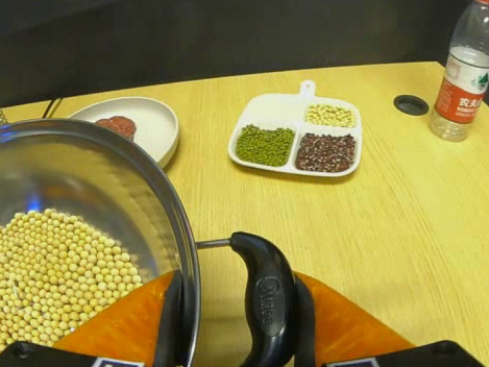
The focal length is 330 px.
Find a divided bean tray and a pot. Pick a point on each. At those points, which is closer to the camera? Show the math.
Divided bean tray: at (298, 132), depth ~ 41.7 cm
Pot: at (22, 179), depth ~ 22.6 cm
Comparison: 22.6 < 41.7
Closer to the camera: pot
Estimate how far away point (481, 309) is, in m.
0.197
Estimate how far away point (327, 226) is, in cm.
31.2
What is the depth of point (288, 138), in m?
0.414
